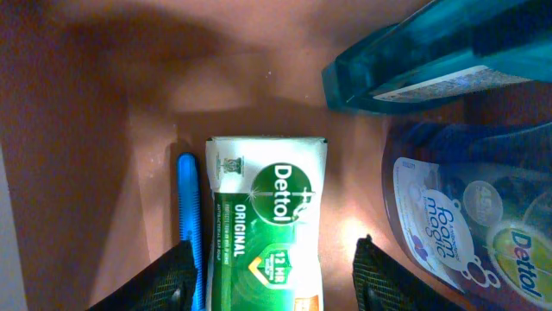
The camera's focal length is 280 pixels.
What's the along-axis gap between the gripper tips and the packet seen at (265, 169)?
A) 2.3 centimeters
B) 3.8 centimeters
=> B)
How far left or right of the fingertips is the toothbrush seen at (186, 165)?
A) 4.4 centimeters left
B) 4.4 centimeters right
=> A)
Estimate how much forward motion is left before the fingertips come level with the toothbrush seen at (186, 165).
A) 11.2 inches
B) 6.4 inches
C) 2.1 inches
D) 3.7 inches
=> C)
